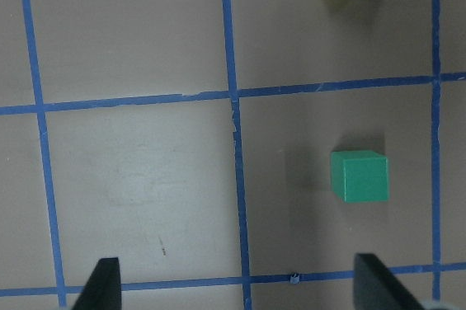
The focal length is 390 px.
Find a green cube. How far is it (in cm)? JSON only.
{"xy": [360, 175], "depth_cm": 42.3}
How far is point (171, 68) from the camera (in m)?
0.463
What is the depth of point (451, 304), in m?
0.502
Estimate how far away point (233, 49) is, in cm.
45.7
